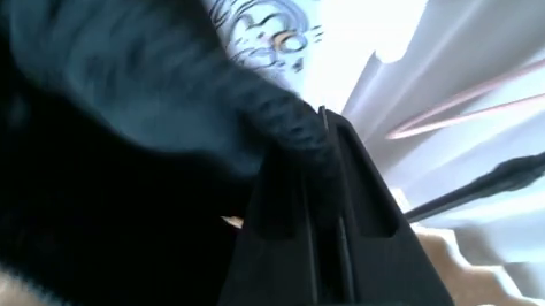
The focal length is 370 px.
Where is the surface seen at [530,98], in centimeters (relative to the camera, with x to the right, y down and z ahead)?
(41.7, -8.8, 58.1)

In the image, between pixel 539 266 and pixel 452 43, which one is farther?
pixel 539 266

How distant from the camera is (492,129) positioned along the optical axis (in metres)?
0.749

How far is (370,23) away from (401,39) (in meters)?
0.057

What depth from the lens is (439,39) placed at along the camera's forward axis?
665 millimetres

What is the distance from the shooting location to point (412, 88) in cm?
81.3

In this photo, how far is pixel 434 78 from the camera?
731mm

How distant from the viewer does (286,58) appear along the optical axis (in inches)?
22.77

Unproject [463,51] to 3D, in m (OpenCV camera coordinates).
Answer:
(0.334, -0.178, 0.629)

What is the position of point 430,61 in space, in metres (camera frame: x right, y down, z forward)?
(0.315, -0.183, 0.723)

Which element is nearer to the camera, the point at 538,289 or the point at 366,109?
the point at 366,109

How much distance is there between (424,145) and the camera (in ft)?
2.717

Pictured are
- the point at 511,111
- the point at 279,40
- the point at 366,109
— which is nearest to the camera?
the point at 279,40

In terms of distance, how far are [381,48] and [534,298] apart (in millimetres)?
1048

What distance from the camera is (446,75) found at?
2.260 ft

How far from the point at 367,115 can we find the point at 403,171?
21.5cm

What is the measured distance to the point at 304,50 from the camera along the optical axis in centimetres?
55.0

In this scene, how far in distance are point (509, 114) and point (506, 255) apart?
52.8 centimetres

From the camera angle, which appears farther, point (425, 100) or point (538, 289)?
point (538, 289)

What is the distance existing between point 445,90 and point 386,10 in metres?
0.269

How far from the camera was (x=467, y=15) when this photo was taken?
23.59 inches

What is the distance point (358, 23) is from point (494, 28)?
220mm

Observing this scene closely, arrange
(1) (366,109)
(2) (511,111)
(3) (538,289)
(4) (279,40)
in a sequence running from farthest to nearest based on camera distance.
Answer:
(3) (538,289) > (1) (366,109) > (2) (511,111) > (4) (279,40)
